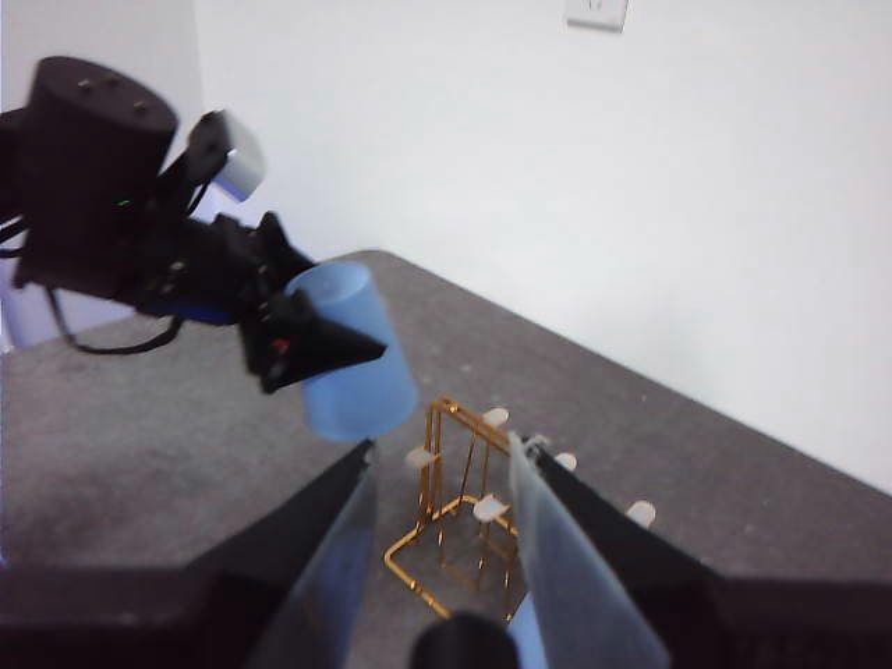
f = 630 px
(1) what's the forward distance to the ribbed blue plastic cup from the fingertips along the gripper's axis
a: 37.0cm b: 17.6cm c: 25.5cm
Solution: c
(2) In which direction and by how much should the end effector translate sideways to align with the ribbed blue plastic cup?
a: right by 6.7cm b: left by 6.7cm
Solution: b
